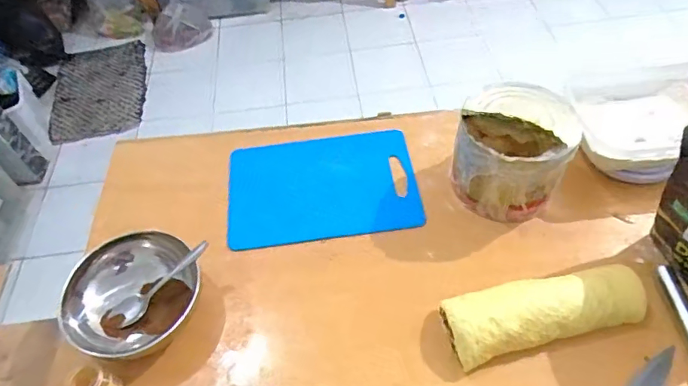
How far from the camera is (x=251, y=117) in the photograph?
193.2 centimetres

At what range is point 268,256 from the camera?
68.8cm

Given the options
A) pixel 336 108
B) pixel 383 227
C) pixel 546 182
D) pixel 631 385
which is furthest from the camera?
pixel 336 108

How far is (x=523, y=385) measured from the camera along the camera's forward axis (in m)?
0.561

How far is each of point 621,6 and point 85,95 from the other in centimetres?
232.4

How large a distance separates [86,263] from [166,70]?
1.596 metres

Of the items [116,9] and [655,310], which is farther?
[116,9]

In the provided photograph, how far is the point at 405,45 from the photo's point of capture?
205.8 cm

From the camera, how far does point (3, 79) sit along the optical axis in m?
1.759

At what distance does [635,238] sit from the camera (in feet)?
2.206

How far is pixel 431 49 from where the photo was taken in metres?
2.032

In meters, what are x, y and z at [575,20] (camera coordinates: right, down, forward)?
(1.027, -0.769, 2.113)

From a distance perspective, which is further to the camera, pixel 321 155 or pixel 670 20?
pixel 670 20

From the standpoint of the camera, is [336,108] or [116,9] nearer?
[336,108]

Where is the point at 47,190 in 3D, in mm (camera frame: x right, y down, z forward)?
(-1067, -8, 1713)

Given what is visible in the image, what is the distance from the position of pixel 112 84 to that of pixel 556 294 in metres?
2.048

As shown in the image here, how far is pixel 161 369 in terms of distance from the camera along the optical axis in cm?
60.1

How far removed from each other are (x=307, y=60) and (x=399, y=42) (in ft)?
1.348

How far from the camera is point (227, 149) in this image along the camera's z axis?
0.811 m

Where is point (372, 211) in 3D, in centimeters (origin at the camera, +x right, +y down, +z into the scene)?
(4.3, 2.9, 72.2)

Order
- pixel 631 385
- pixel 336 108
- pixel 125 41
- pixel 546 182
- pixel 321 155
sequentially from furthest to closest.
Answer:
pixel 125 41
pixel 336 108
pixel 321 155
pixel 546 182
pixel 631 385

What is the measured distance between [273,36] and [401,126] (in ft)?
5.034

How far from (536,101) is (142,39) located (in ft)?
6.596
